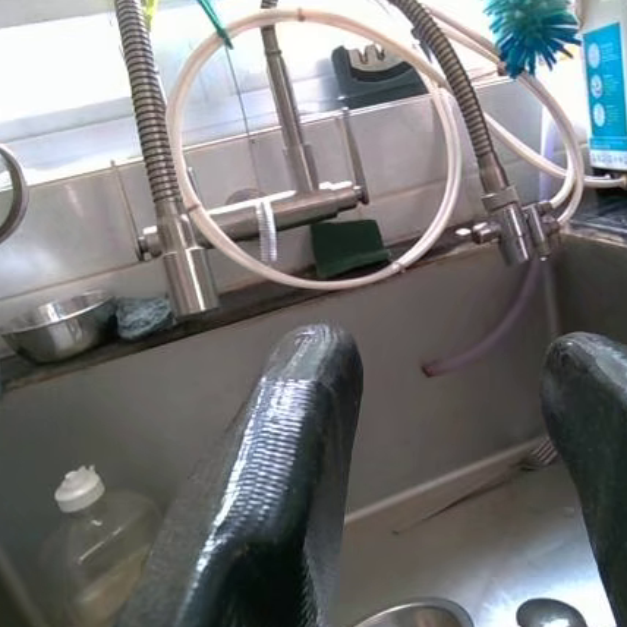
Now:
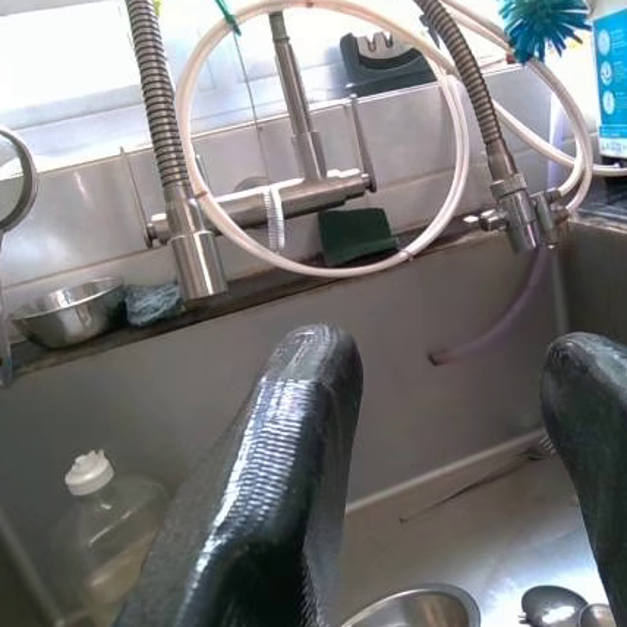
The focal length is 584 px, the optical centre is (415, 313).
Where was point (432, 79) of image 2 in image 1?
[424, 92]
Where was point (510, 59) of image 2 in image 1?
[501, 72]
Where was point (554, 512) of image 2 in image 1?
[548, 523]
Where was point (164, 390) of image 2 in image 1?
[156, 404]
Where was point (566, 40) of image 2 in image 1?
[556, 54]
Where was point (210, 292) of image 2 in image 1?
[201, 307]
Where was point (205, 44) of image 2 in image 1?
[197, 58]
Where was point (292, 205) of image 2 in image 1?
[284, 218]
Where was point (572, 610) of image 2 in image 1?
[566, 623]
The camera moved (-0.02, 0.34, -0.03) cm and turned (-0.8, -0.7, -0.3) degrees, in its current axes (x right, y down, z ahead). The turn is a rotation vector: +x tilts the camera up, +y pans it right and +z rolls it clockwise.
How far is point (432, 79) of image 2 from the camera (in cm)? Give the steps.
Same point in image 1: (424, 92)
Lens distortion: small
With the camera's turn undone = (424, 92) rotated by (0.8, 0.7, 0.3) degrees = (432, 83)
Shift in y = 83 − 79 = 4 px, too small to triangulate
Estimated depth ≈ 54.3 cm
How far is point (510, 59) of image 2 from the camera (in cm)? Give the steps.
Same point in image 1: (501, 72)
Lens distortion: small
With the camera's turn undone = (501, 72) rotated by (0.8, 0.7, 0.3) degrees = (510, 62)
Shift in y = 62 − 59 = 3 px, too small to triangulate
Estimated depth ≈ 40.4 cm
